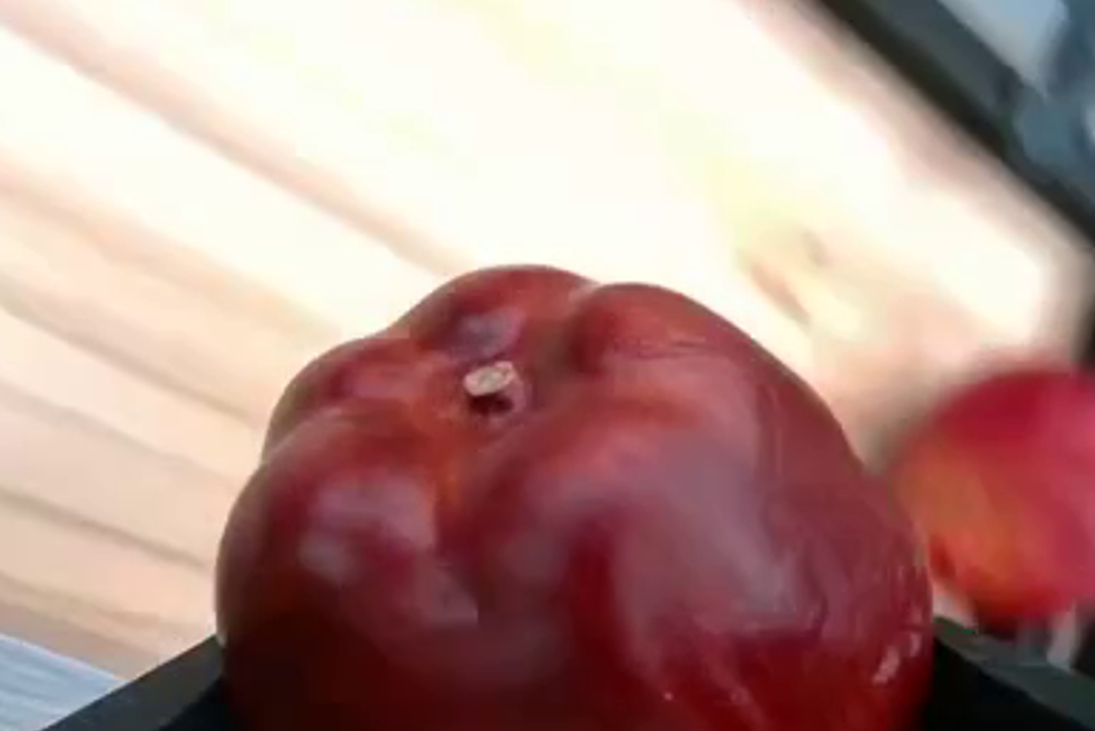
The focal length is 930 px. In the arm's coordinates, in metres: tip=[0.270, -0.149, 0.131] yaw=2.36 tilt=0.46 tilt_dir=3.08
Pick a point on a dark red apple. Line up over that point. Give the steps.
Dark red apple: pixel (567, 615)
Going straight down, the gripper lands at: (609, 650)
Gap right in the picture ≈ -0.018 m
Gap up in the picture ≈ 0.011 m
Picture right, in the arm's axes = (cos(yaw), sin(yaw)) = (cos(2.36), sin(2.36)) = (-0.710, 0.704)
Picture up, in the arm's axes = (-sin(yaw), cos(yaw)) = (-0.704, -0.710)
Move = gap right · picture right + gap up · picture up = -0.018 · (-0.710, 0.704) + 0.011 · (-0.704, -0.710) = (0.005, -0.020) m
Target = tip + move = (0.270, -0.149) + (0.005, -0.020) = (0.275, -0.169) m
Distance to move = √(0.005² + (-0.020)²) = 0.021 m
Lined up before the move (within 0.02 m)? 0.021 ≥ 0.02, so no
